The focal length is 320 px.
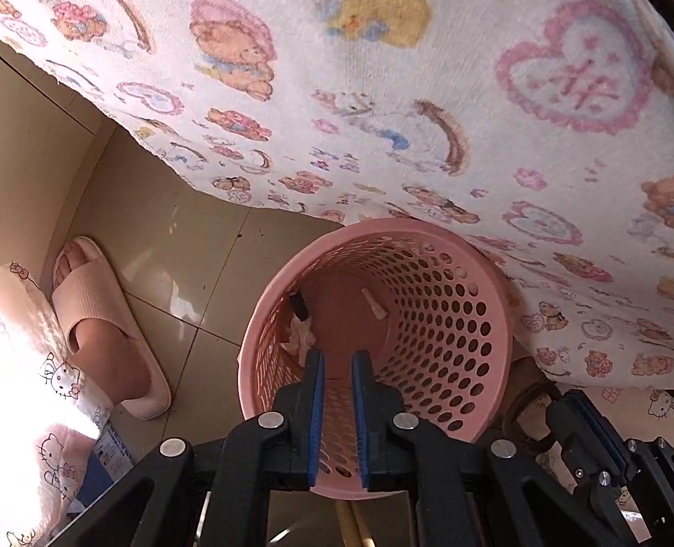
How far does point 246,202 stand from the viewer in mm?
320

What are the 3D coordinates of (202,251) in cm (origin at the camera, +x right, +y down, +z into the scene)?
(-18.2, -3.0, 40.3)

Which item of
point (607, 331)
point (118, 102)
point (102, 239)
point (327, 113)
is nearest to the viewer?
point (327, 113)

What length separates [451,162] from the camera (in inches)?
3.40

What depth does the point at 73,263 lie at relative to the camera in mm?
318

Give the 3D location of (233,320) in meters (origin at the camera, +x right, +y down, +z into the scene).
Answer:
(-0.143, 0.065, 0.418)

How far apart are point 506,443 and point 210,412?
44.9cm

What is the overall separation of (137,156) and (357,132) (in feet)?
1.381

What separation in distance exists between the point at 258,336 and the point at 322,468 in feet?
0.491

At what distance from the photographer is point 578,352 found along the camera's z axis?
241mm

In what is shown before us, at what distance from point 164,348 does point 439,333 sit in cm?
37.0

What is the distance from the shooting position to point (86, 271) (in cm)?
32.1

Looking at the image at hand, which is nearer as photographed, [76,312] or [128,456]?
[76,312]

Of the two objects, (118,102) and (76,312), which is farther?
(76,312)

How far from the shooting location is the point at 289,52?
58 millimetres

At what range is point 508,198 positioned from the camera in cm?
9.0

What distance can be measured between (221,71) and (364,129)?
0.155 feet

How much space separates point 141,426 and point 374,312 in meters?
0.408

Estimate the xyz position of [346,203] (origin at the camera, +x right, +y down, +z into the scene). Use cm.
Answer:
(0.8, -5.7, 25.6)

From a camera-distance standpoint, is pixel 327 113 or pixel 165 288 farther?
pixel 165 288

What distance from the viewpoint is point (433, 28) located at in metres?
0.038

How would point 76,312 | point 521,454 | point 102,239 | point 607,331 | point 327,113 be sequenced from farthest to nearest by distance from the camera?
point 102,239 > point 76,312 > point 607,331 > point 327,113 > point 521,454

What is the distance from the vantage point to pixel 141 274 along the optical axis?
0.384 metres
